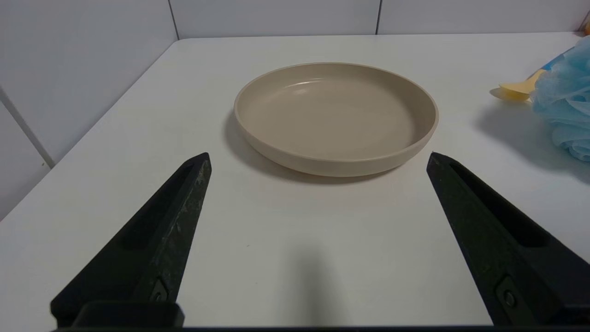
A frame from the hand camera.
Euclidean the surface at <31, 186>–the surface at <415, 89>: 402 mm
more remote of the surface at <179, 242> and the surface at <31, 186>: the surface at <31, 186>
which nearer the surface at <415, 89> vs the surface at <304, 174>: the surface at <304, 174>
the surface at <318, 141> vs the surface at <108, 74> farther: the surface at <108, 74>
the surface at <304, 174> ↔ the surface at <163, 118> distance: 198 mm
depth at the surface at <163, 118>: 361 mm
